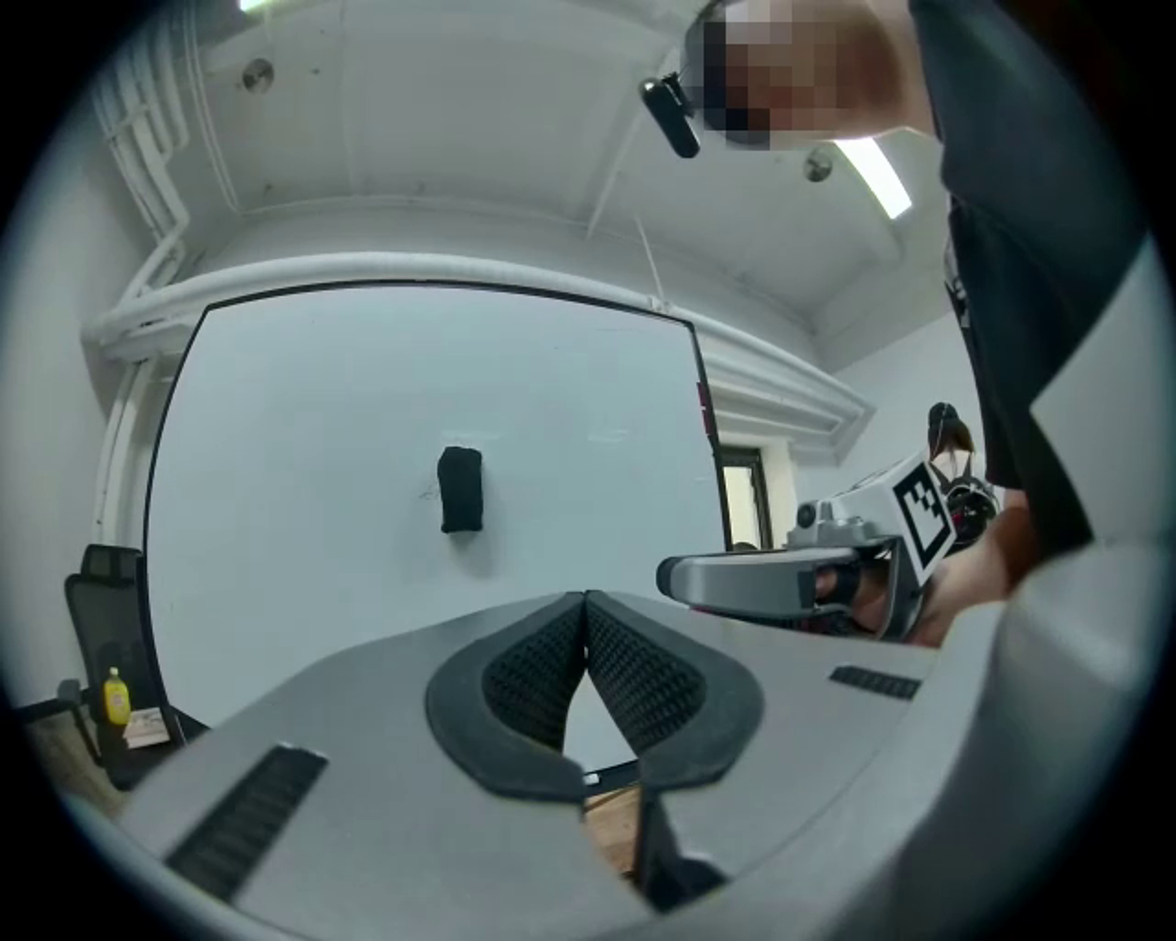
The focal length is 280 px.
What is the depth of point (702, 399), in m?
0.573
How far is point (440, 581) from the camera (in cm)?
35.0
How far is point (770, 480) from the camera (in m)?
2.183
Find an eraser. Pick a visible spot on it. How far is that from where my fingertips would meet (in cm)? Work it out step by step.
Where the fingertips would meet: at (605, 592), depth ≈ 11.0 cm
Eraser: at (460, 487), depth ≈ 35.3 cm
Ahead = object depth - fingertip depth = 35.3 - 11.0 = 24.3 cm
Right of the fingertips ≈ -17.8 cm
Down from the fingertips ≈ -2.3 cm
Straight-line distance = √(ahead² + right² + down²) = √(24.3² + (-17.8)² + (-2.3)²) = 30.2 cm
